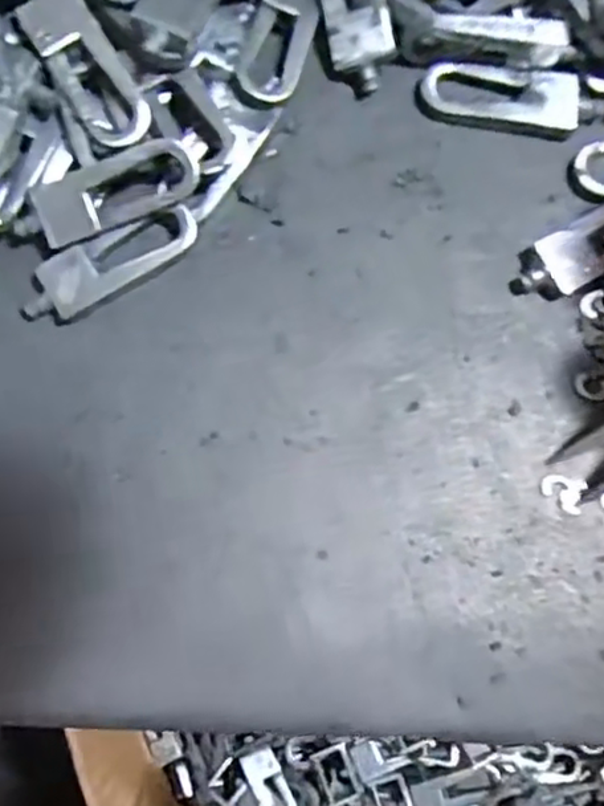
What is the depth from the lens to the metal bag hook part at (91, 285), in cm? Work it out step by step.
Edges: (22, 311), (192, 213)
Real size across the line of sight ≈ 4.7 cm
Apparent size = √((192 - 22)² + (311 - 213)²) = 196 px
Focal length ≈ 810 px
Depth = focal length × real size / apparent size = 810 × 4.7 / 196 = 19.4 cm
